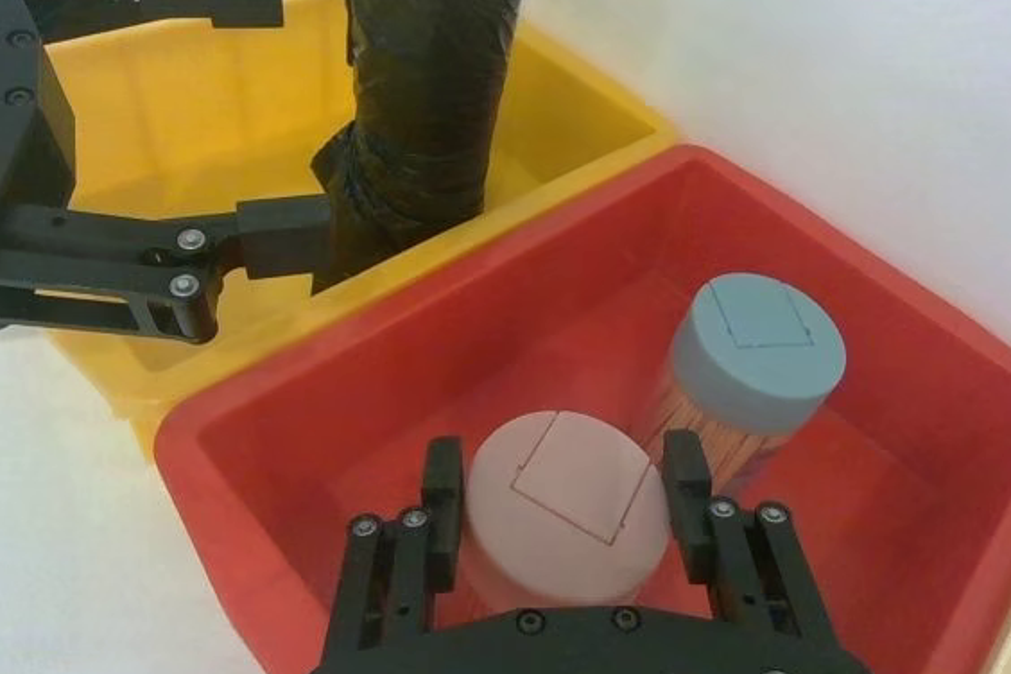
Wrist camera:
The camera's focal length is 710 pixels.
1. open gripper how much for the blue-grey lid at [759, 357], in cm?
Around 4.5 centimetres, I'd say.
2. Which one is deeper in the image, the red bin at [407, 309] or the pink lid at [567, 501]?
I think the red bin.
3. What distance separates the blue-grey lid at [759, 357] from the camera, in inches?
8.0 inches.
